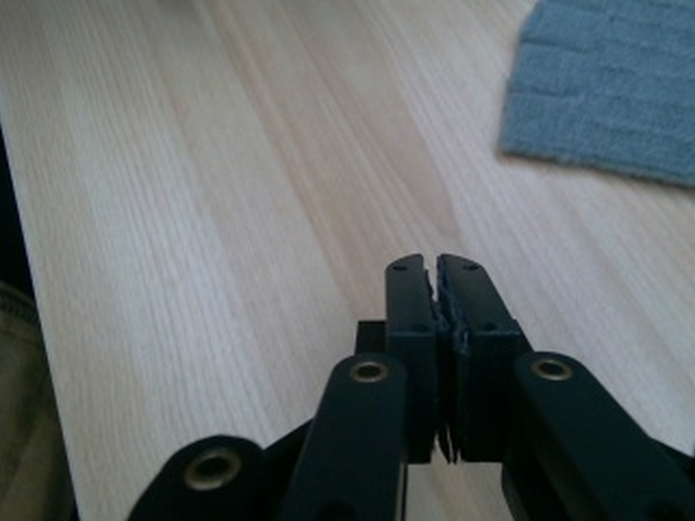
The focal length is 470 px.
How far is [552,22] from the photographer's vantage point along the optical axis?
18.0cm

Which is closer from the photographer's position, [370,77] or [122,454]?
[122,454]

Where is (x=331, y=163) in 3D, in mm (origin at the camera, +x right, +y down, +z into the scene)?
(-5, -33, 163)

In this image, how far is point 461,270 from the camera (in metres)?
0.091

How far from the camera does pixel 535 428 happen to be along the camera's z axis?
58 millimetres

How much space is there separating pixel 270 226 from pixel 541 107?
10.2 cm

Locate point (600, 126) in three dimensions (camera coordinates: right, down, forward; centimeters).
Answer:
(8.8, -4.6, 15.6)

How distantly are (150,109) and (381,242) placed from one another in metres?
0.102

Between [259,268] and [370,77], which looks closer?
[259,268]

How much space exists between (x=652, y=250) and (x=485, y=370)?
102 millimetres

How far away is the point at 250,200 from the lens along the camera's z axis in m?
0.160

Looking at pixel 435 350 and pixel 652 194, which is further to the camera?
pixel 652 194

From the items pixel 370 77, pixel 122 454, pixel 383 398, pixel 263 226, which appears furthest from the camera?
pixel 370 77

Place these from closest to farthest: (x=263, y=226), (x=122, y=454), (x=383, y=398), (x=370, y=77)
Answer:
(x=383, y=398) < (x=122, y=454) < (x=263, y=226) < (x=370, y=77)

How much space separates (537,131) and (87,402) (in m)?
0.163

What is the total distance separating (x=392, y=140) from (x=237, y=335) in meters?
0.083

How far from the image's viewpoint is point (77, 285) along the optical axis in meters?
0.154

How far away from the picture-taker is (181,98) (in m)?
0.182

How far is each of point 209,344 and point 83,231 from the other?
61 millimetres

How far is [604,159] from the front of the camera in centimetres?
15.2

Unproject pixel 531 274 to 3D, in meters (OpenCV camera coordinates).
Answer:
(0.056, 0.004, 0.140)

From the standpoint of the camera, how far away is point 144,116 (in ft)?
0.592

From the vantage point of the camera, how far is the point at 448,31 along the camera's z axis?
7.24 inches
